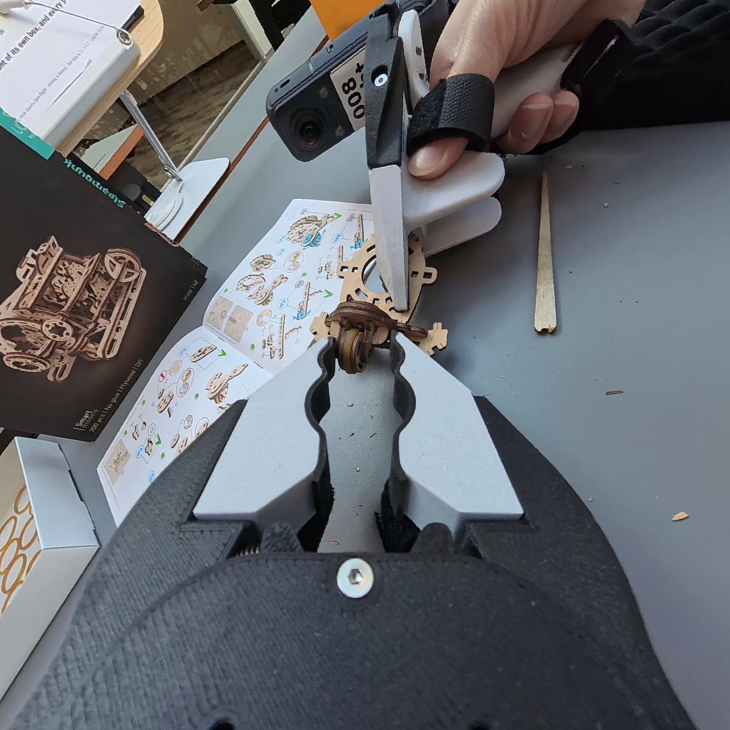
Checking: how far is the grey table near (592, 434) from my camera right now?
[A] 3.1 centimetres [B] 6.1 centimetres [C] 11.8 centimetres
C

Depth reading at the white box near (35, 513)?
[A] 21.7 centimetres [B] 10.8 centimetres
A

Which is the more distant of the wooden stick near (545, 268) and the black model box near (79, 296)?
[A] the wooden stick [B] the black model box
B

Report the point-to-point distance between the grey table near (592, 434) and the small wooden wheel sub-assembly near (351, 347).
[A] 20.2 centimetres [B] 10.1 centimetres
B

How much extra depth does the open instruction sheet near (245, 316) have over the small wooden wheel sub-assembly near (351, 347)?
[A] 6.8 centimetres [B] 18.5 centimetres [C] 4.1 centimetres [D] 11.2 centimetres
D

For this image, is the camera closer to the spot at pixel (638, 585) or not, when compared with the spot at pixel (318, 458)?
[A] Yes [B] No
B

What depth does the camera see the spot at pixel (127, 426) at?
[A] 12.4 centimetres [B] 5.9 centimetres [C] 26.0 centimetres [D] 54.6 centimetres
C

